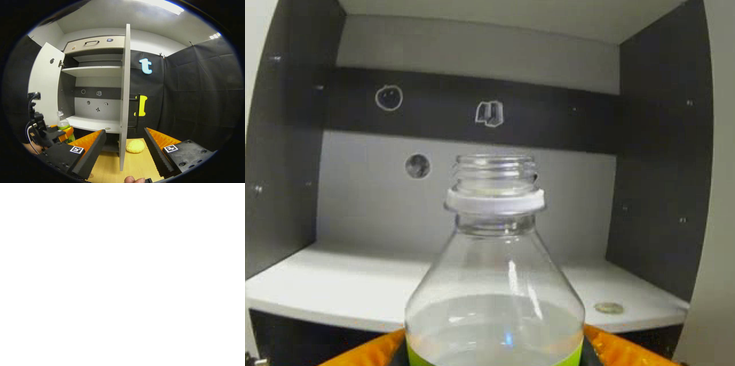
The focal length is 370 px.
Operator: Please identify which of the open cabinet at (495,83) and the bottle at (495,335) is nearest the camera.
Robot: The bottle.
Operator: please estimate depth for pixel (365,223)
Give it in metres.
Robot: 0.570 meters.
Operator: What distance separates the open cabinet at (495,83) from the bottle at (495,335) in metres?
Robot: 0.539 meters.
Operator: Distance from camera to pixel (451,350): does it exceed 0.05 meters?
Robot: Yep.
